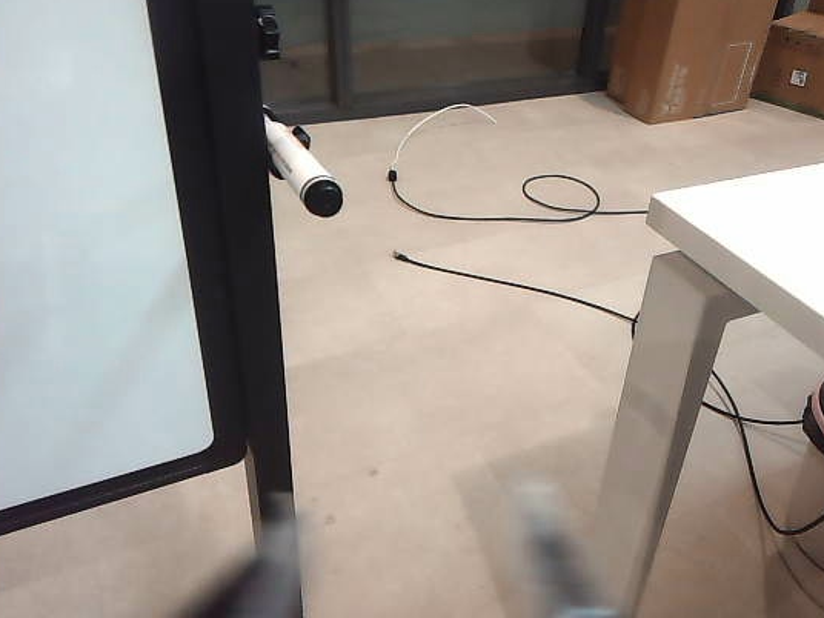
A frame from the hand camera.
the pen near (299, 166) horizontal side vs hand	left
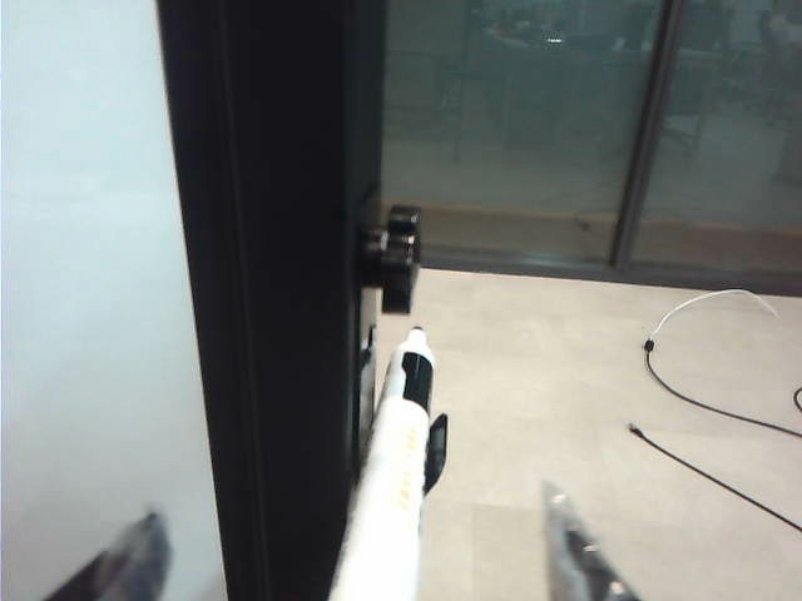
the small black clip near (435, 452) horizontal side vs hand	right
